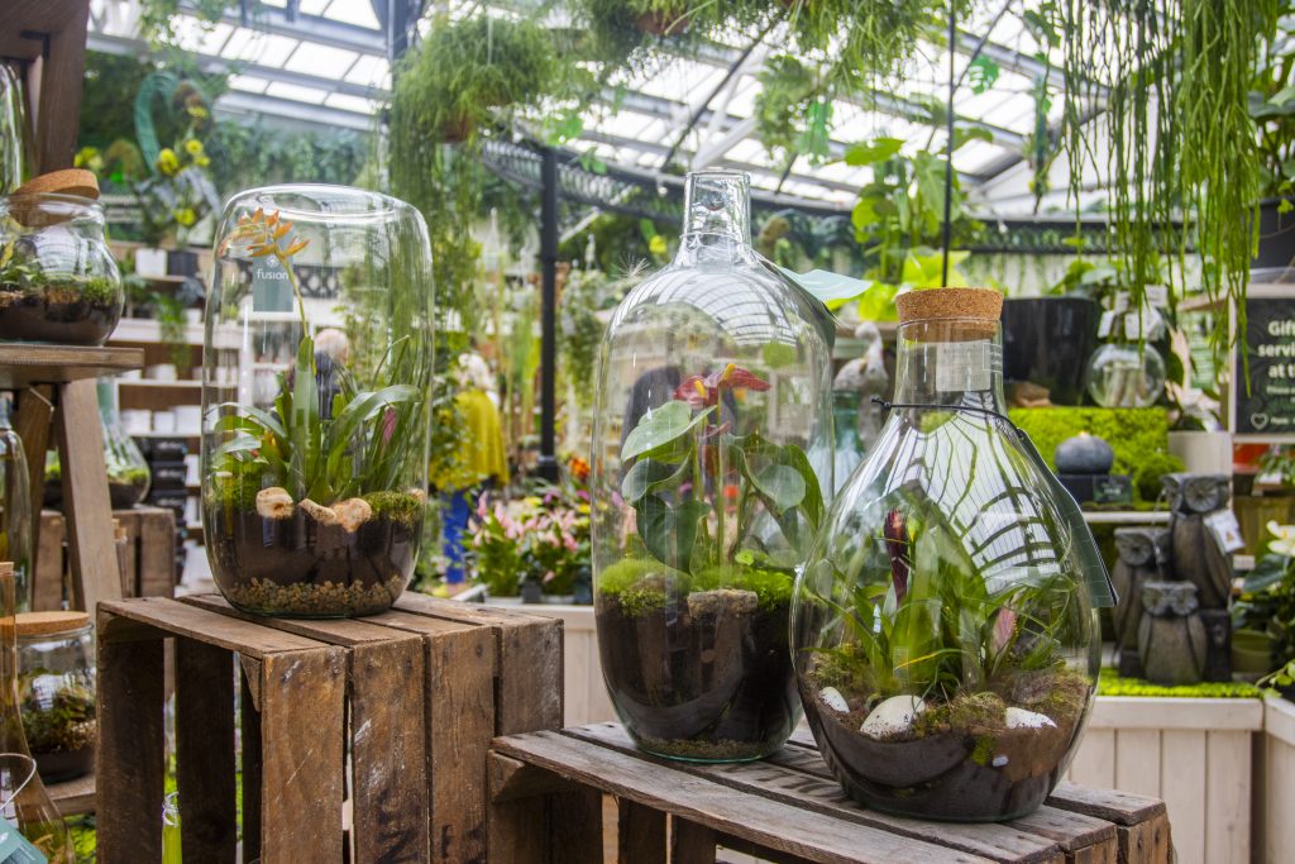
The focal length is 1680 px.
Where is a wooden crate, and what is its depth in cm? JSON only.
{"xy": [138, 554], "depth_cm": 305.3}
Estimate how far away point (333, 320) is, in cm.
185.9
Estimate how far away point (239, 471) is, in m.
1.78
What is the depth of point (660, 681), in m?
1.60
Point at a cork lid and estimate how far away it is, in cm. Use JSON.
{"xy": [62, 184], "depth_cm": 200.4}
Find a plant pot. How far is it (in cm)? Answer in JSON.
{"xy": [1049, 343], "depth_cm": 314.0}
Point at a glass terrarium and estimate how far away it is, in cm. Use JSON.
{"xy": [706, 488], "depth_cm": 160.2}
